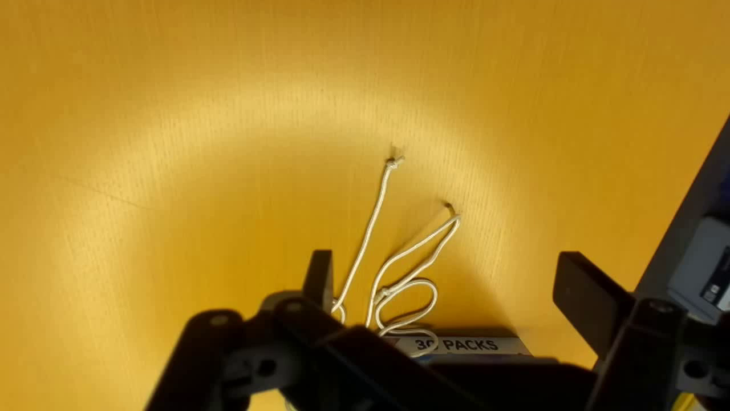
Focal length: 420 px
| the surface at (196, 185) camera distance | 45 cm |
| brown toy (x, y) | no brown toy visible |
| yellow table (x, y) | (228, 274) |
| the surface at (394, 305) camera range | 57 cm |
